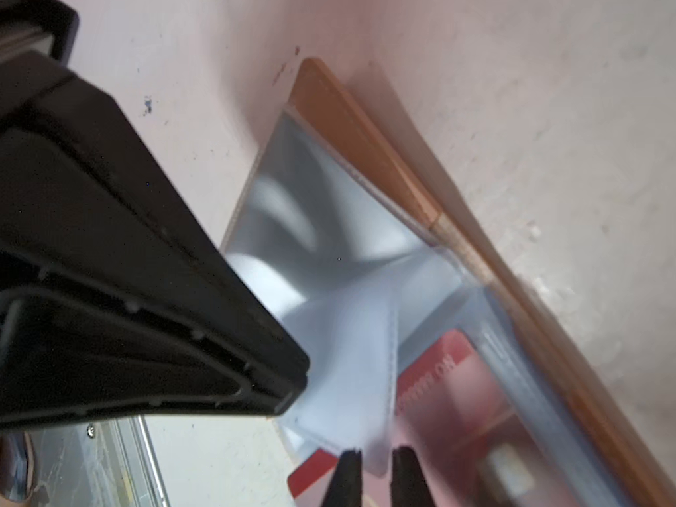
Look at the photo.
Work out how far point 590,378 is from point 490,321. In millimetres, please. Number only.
21
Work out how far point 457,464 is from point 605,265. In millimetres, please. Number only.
49
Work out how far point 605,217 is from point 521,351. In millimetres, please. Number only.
30
